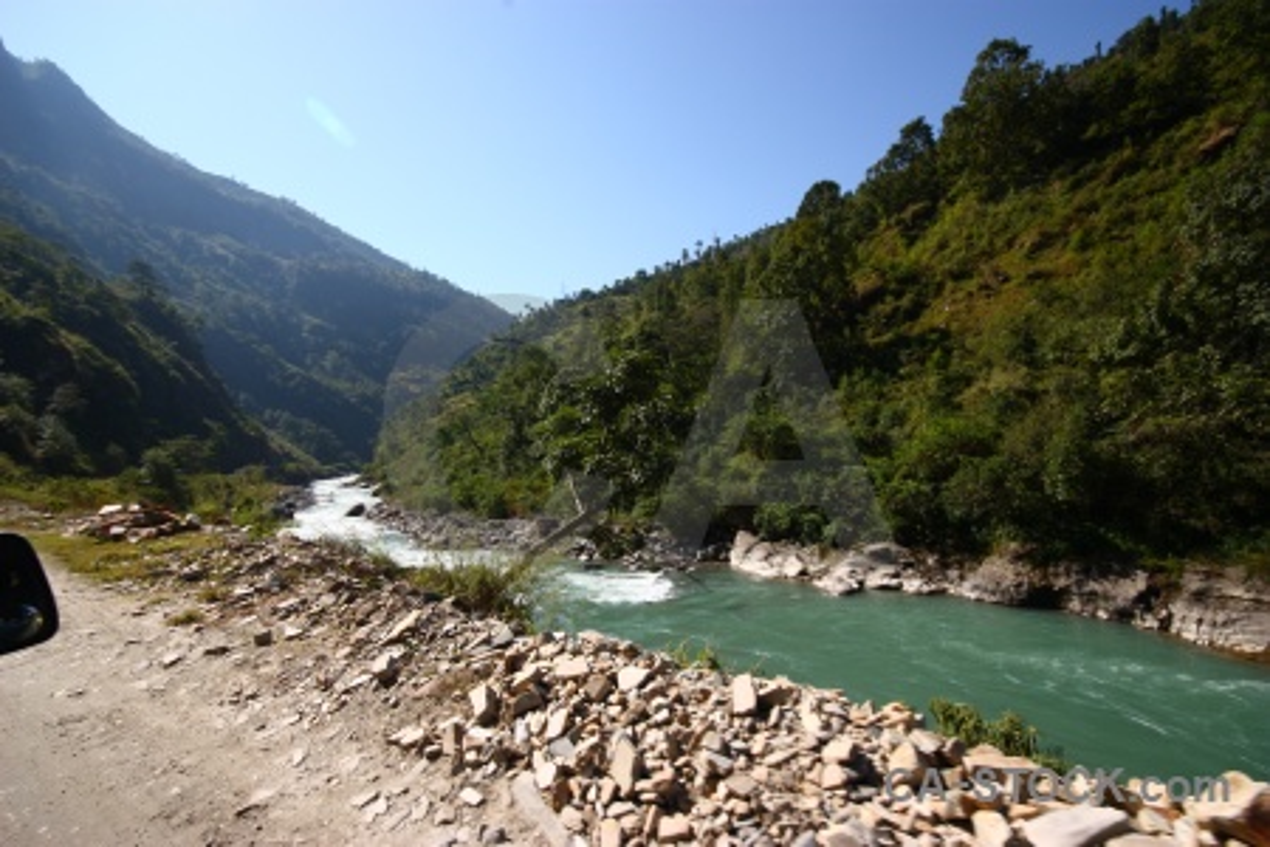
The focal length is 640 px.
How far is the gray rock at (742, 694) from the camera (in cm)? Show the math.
Edge pixels: (742, 673), (745, 716)
True size ≈ 29.8 cm
Apparent size = sqrt((745 - 742)^2 + (716 - 673)^2) = 43 px
Distance from the camera = focal length * true size / apparent size = 640 * 29.8 / 43 = 443.5 cm
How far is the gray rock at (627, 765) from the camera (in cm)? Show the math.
Edge pixels: (625, 735), (622, 798)
True size ≈ 38.0 cm
Apparent size = sqrt((625 - 622)^2 + (798 - 735)^2) = 63 px
Distance from the camera = focal length * true size / apparent size = 640 * 38.0 / 63 = 386.0 cm
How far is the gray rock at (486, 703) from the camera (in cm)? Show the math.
Edge pixels: (484, 682), (484, 725)
True size ≈ 31.9 cm
Apparent size = 725 - 682 = 43 px
Distance from the camera = focal length * true size / apparent size = 640 * 31.9 / 43 = 474.8 cm
